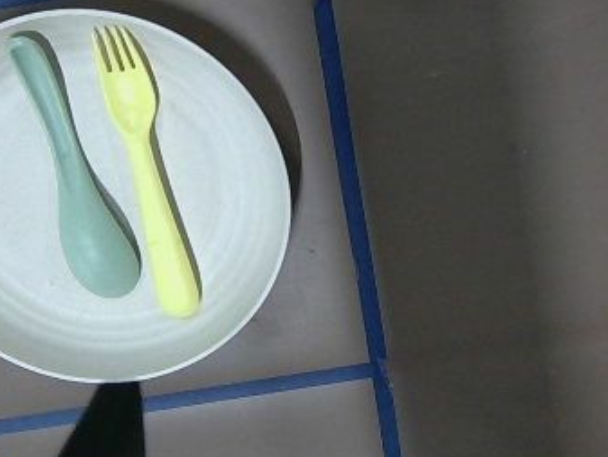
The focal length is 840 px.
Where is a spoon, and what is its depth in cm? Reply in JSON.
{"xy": [96, 244], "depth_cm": 44.5}
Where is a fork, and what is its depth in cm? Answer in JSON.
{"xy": [123, 73], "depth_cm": 41.6}
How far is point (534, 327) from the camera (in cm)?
47.2
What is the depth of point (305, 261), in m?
0.461
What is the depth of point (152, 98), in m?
0.422
